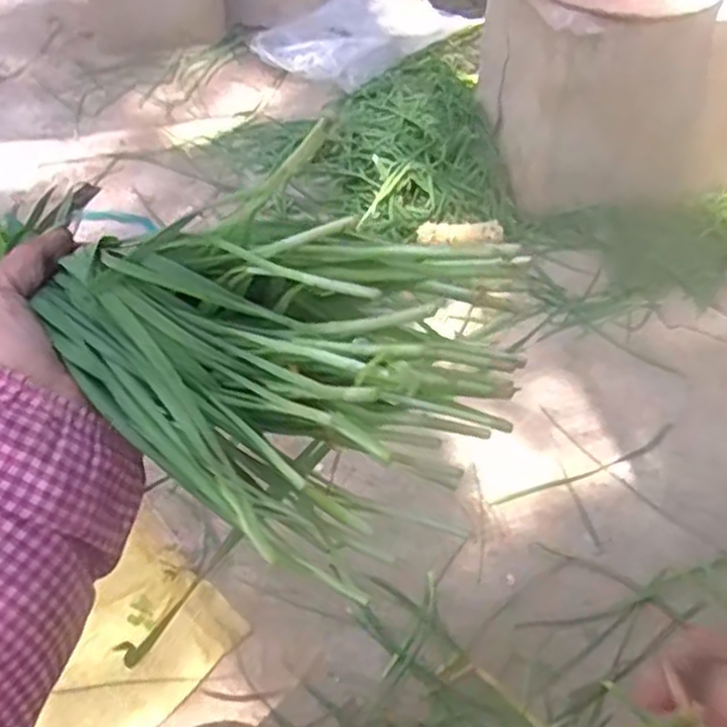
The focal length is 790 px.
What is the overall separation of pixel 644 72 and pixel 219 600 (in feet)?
2.821

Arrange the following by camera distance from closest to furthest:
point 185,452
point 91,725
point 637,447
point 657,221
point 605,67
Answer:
1. point 185,452
2. point 91,725
3. point 637,447
4. point 605,67
5. point 657,221

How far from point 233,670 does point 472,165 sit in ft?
2.649

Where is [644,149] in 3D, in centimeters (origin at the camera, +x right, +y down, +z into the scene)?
(41.6, -31.6, 116.1)

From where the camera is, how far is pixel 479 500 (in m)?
0.881

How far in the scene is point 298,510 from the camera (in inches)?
10.86

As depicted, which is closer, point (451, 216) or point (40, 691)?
point (40, 691)

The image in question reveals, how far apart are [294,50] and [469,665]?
124.7 centimetres

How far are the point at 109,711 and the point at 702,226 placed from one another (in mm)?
1015

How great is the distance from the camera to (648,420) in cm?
93.6

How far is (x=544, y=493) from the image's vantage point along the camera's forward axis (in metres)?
0.882

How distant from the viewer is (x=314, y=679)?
0.754 metres

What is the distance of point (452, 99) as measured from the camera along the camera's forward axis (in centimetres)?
125.1

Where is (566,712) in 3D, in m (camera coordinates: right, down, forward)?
(0.185, 0.318, 0.725)

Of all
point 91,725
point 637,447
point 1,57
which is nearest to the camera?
point 91,725

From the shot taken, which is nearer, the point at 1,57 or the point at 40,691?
the point at 40,691

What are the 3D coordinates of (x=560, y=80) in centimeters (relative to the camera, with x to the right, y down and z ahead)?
(26.8, -38.7, 107.2)

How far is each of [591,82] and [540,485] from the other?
55.0 centimetres

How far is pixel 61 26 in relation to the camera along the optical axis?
5.930 ft

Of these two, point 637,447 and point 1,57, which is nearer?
point 637,447

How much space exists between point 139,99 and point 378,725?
124.5 cm

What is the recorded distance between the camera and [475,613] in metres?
0.788

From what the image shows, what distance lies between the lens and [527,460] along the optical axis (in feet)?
2.989
